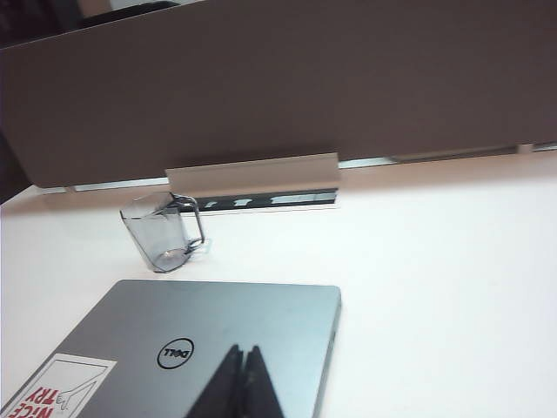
How big is the depth gap between pixel x=36, y=307 and the laptop lid near x=218, y=322?
a. 8.9 cm
b. 20.5 cm
c. 13.5 cm
c. 13.5 cm

Compute the depth of pixel x=302, y=291 in camera coordinates.
a. 85.9 cm
b. 46.8 cm
b. 46.8 cm

How far is the cup near x=164, y=231 away from the laptop lid near x=218, y=322?
a. 26.6 cm
b. 17.7 cm
c. 11.8 cm
d. 40.0 cm
b. 17.7 cm

How far does the cup near x=164, y=231 lie from the point of view of this shot?
a. 104.1 cm
b. 56.5 cm
c. 16.7 cm
d. 30.7 cm
b. 56.5 cm

